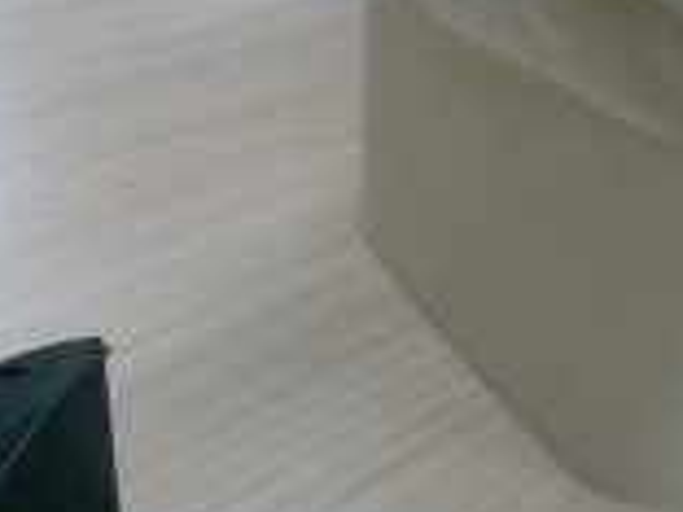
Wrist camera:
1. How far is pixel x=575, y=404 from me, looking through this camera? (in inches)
The estimated depth of pixel x=575, y=404 from the camera is 9.1 inches.
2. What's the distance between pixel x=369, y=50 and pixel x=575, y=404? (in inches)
From pixel x=369, y=50 to pixel x=575, y=404 it is 4.2 inches.
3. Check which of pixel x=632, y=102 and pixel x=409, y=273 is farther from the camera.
Given pixel x=632, y=102 and pixel x=409, y=273, the farther one from the lens is pixel x=409, y=273.
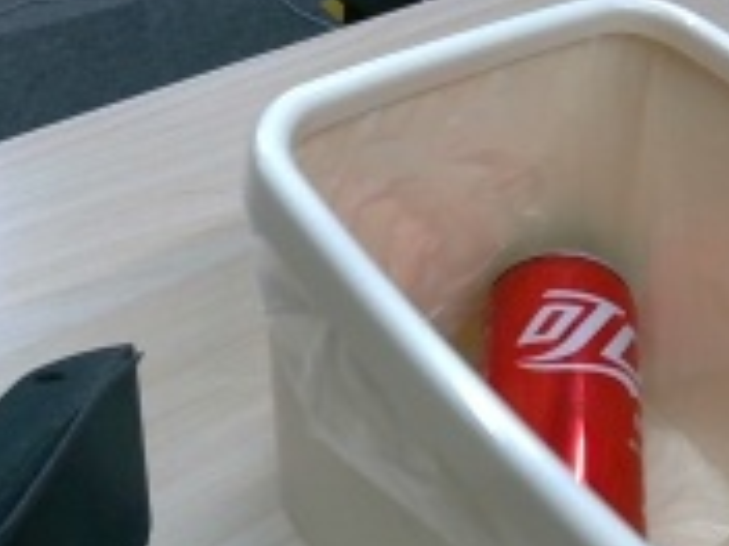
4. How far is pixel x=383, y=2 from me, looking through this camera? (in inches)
The estimated depth of pixel x=383, y=2 from the camera is 68.5 inches.
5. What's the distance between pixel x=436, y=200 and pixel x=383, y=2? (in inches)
From pixel x=436, y=200 to pixel x=383, y=2 it is 60.6 inches.
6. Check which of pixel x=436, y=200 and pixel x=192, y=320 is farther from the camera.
Given pixel x=436, y=200 and pixel x=192, y=320, the farther one from the lens is pixel x=192, y=320.
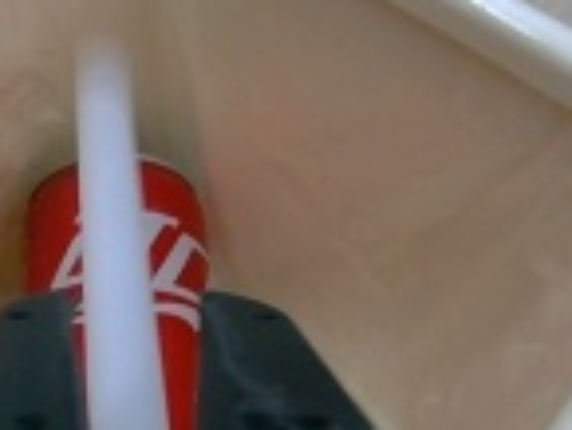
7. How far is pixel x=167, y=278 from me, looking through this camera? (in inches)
The estimated depth of pixel x=167, y=278 from the camera is 9.0 inches.
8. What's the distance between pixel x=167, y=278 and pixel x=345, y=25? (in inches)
From pixel x=167, y=278 to pixel x=345, y=25 it is 3.1 inches.
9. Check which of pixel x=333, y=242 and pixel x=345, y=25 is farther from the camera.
Given pixel x=333, y=242 and pixel x=345, y=25, the farther one from the lens is pixel x=333, y=242.
